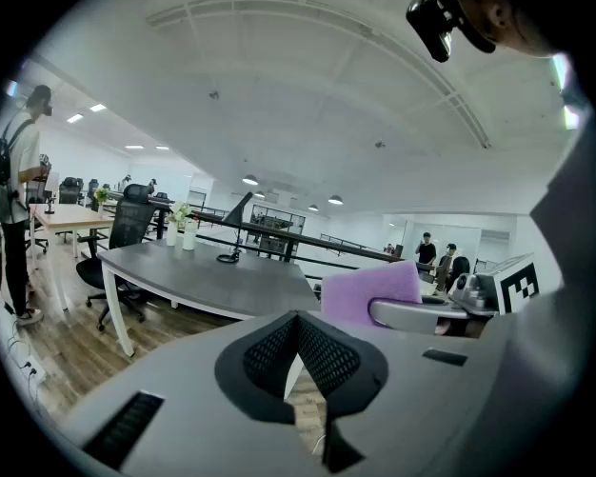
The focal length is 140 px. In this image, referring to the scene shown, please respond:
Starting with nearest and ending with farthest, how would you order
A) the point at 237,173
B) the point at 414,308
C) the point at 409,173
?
the point at 414,308 → the point at 409,173 → the point at 237,173

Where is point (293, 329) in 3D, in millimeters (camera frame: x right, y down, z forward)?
(-3, 68, 97)

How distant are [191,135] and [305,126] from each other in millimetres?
2682

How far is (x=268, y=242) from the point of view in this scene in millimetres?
8201

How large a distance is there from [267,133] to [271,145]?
1.540 feet

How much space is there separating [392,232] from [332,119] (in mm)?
4238

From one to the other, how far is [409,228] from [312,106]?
5030 millimetres

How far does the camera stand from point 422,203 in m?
3.129

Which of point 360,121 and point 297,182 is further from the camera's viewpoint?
point 297,182

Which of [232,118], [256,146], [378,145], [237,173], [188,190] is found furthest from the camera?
[237,173]

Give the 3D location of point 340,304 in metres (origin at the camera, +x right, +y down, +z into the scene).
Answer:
(0.054, 0.084, 0.170)

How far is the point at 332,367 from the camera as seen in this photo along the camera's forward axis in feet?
0.207

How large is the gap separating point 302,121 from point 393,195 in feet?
12.190

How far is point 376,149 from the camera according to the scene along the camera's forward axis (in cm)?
297.9

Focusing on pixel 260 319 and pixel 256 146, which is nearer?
pixel 260 319

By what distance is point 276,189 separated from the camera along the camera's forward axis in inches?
256.10

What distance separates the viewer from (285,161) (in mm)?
4543

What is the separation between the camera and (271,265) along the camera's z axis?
3.644ft

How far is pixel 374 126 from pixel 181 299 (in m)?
3.779

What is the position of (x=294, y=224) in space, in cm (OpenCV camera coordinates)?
(-18.6, -79.7, 793.8)

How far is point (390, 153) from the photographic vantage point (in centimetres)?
290.7

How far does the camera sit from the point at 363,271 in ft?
0.541

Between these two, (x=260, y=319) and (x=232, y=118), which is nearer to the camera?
(x=260, y=319)
